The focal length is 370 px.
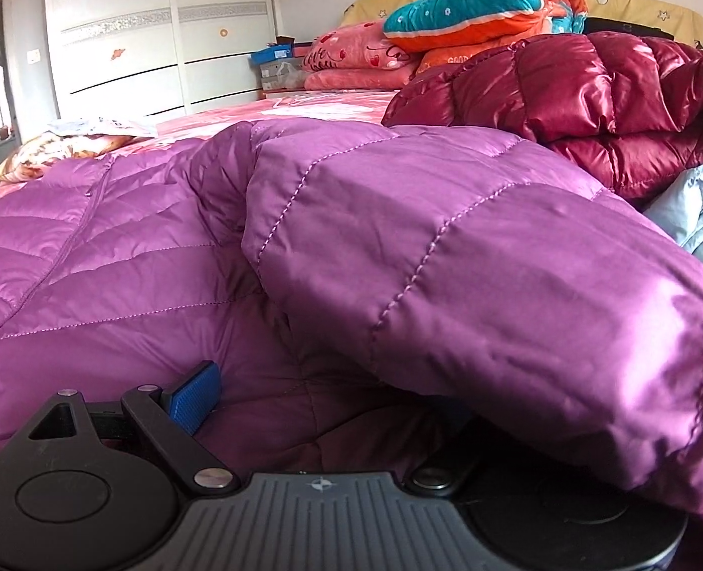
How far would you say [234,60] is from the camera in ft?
6.98

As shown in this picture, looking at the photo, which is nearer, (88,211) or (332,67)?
(88,211)

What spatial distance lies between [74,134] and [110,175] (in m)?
0.59

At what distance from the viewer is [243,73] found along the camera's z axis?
2221mm

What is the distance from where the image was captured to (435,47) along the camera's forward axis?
1.08m

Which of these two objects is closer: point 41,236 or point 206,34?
point 41,236

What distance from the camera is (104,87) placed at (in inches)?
62.03

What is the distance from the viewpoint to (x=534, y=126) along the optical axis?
177 millimetres

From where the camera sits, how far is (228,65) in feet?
6.93

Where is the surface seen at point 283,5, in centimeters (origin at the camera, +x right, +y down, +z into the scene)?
(-46.5, -198.4, 204.4)

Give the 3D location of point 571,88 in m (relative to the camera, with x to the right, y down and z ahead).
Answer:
(0.125, -0.112, 0.162)

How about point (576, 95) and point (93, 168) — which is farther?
point (93, 168)

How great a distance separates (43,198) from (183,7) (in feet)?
7.74

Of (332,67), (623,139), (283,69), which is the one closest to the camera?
(623,139)

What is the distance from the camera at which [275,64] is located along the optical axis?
2043mm

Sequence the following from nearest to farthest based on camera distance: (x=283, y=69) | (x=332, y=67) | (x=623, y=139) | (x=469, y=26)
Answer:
(x=623, y=139)
(x=469, y=26)
(x=332, y=67)
(x=283, y=69)

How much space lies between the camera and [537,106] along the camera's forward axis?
17.3cm

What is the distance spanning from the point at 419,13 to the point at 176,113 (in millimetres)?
1690

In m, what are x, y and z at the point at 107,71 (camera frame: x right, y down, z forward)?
(-1.407, -1.257, 1.544)

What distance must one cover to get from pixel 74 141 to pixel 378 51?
43.08 inches

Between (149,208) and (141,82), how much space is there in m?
2.25

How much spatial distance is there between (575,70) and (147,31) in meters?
2.43

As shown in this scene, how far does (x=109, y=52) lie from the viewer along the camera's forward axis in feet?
4.89
